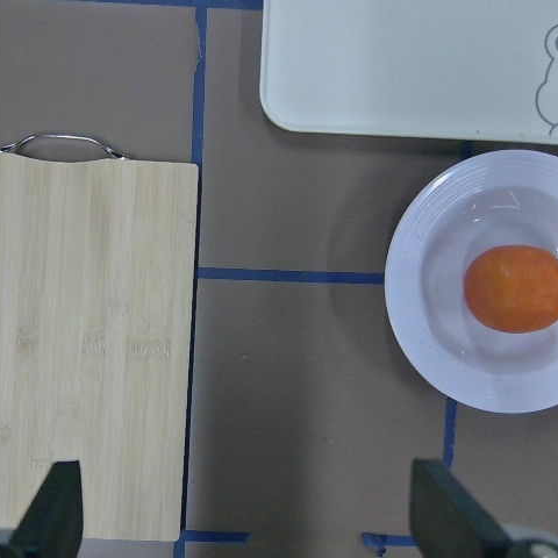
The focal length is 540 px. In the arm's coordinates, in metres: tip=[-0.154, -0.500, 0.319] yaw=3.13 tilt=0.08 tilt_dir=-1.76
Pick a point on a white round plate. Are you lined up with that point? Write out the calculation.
White round plate: pixel (500, 198)
Going straight down, the gripper lands at: (209, 336)
Error right in the image: about 0.252 m
Error up in the image: about 0.118 m
Image right, in the arm's axes = (cos(yaw), sin(yaw)) = (cos(3.13), sin(3.13)) = (-1.000, 0.012)
Image up, in the arm's axes = (-sin(yaw), cos(yaw)) = (-0.012, -1.000)
Move = error right * image right + error up * image up = 0.252 * (-1.000, 0.012) + 0.118 * (-0.012, -1.000) = (-0.253, -0.115) m
Goal = tip + move = (-0.154, -0.500) + (-0.253, -0.115) = (-0.407, -0.615) m
Length of the move = sqrt((-0.253)^2 + (-0.115)^2) = 0.278 m
Lined up (within 0.02 m)? 0.278 >= 0.02, so no
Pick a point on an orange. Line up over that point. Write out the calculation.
Orange: pixel (515, 284)
Going straight down, the gripper lands at: (209, 336)
Error right in the image: about 0.236 m
Error up in the image: about 0.046 m
Image right, in the arm's axes = (cos(yaw), sin(yaw)) = (cos(3.13), sin(3.13)) = (-1.000, 0.012)
Image up, in the arm's axes = (-sin(yaw), cos(yaw)) = (-0.012, -1.000)
Move = error right * image right + error up * image up = 0.236 * (-1.000, 0.012) + 0.046 * (-0.012, -1.000) = (-0.237, -0.043) m
Goal = tip + move = (-0.154, -0.500) + (-0.237, -0.043) = (-0.391, -0.543) m
Length of the move = sqrt((-0.237)^2 + (-0.043)^2) = 0.241 m
Lined up to begin with (within 0.02 m)? 0.241 >= 0.02, so no
